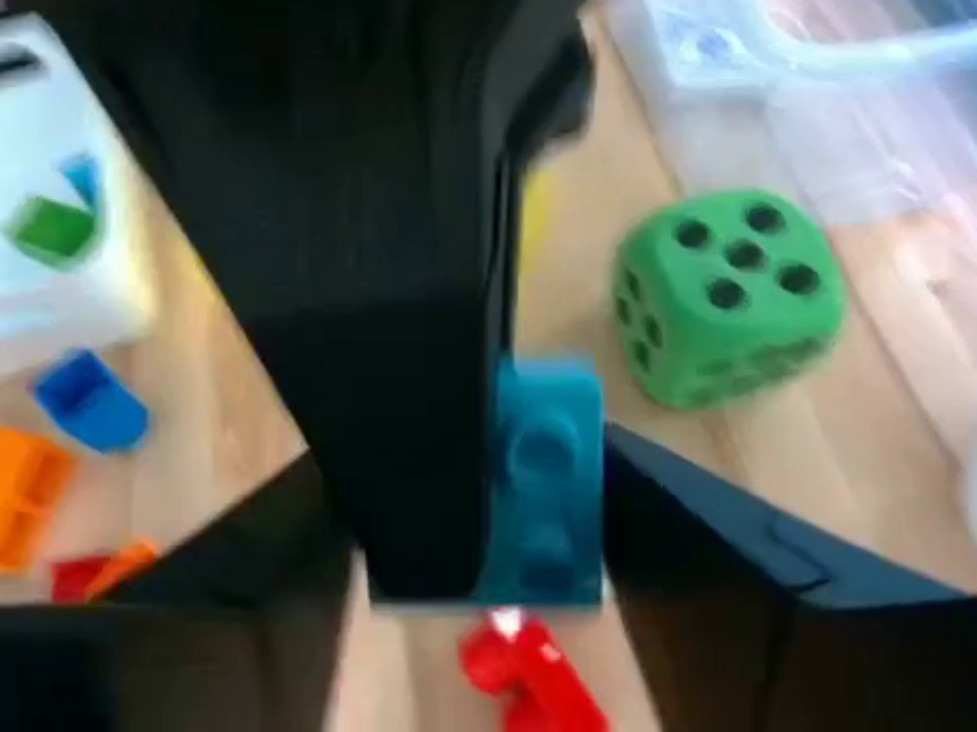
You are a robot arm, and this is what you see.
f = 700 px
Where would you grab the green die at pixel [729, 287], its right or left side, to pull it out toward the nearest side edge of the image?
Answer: Right
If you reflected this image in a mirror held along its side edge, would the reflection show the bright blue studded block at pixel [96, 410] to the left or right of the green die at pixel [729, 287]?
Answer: Right
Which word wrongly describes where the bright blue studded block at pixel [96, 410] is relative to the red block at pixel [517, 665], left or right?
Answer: Right
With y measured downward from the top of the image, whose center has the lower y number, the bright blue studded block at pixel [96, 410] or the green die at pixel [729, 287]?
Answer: The green die
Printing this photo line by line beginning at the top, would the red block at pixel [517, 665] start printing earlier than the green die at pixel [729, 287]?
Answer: No
